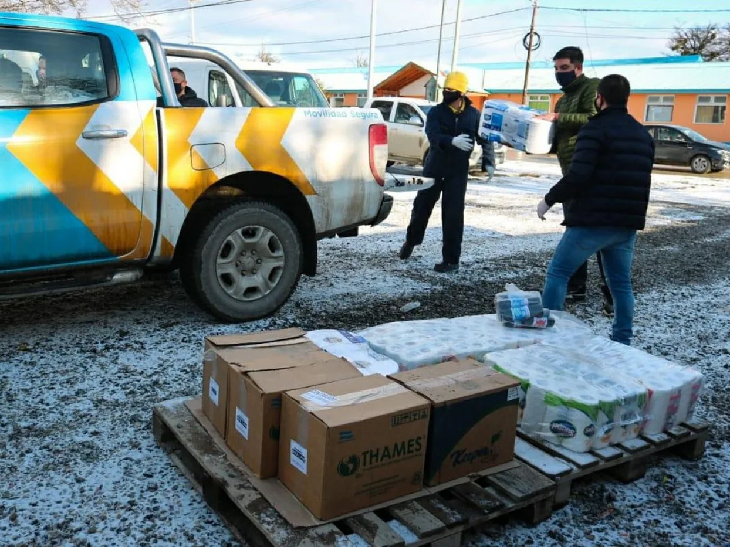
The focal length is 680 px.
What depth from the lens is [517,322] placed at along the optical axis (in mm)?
3697

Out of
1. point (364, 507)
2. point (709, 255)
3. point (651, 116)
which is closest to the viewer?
point (364, 507)

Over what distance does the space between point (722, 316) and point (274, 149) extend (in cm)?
396

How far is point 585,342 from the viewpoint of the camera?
11.9 feet

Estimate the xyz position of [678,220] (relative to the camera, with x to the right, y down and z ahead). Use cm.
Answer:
(512, -87, 1111)

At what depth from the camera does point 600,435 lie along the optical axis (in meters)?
2.89

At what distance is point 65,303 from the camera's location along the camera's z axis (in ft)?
17.0

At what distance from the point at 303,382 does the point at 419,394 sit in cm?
45

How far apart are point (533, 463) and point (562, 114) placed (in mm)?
3405

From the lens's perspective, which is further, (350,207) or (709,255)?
(709,255)

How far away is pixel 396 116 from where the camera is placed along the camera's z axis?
17.6m

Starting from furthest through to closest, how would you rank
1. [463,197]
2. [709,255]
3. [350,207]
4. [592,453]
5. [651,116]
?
[651,116]
[709,255]
[463,197]
[350,207]
[592,453]

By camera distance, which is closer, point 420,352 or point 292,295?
point 420,352

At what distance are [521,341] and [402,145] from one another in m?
14.1

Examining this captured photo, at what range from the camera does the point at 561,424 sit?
2.88 m

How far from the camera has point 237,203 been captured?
4612 mm

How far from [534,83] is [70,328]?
40651mm

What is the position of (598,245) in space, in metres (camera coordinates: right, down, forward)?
(1.44, -0.17, 4.18)

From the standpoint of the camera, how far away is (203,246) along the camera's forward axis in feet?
14.7

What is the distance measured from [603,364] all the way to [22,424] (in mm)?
2784

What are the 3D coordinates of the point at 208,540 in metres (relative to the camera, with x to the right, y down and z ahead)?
(-0.57, 0.97, 2.48)

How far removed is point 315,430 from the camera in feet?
7.54

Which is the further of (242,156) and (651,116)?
(651,116)
